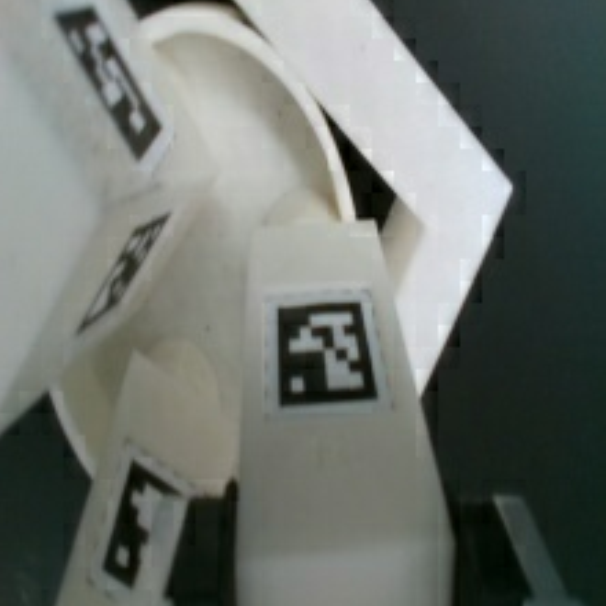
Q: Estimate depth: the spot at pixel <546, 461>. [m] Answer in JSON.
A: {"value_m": 0.197}
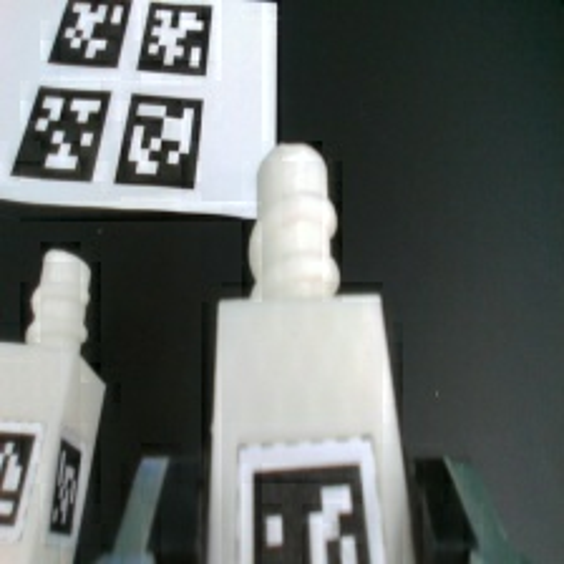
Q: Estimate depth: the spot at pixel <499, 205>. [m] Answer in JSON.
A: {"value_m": 0.257}
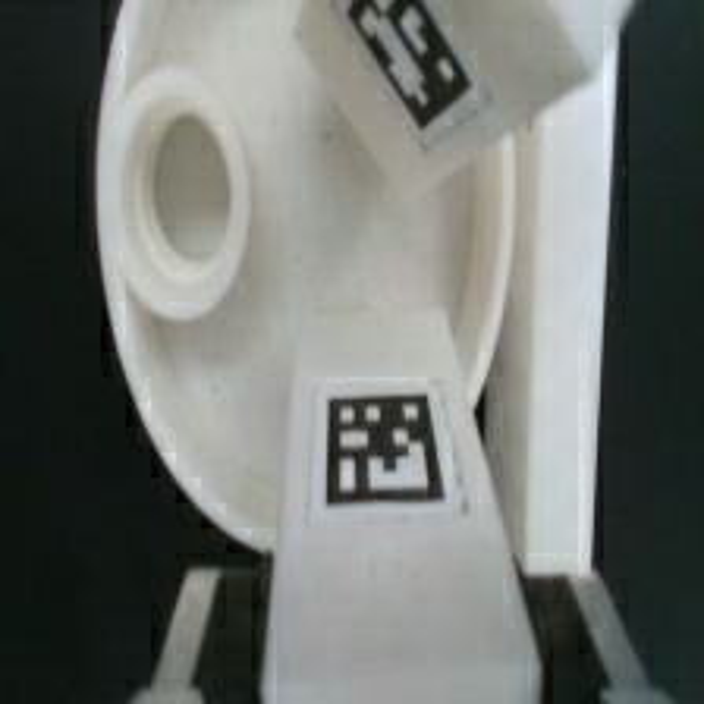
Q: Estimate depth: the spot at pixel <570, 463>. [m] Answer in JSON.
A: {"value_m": 0.138}
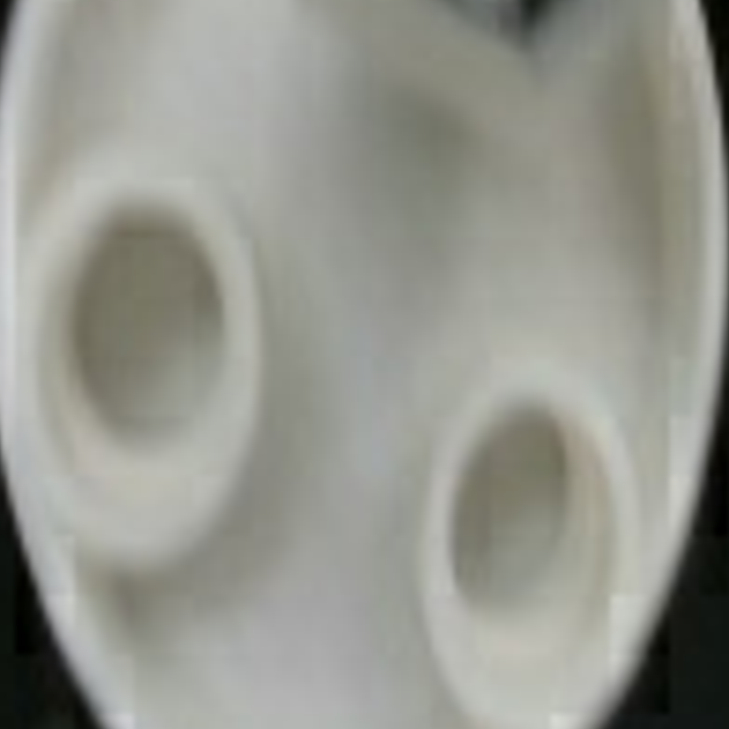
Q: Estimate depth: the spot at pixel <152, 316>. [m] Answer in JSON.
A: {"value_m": 0.174}
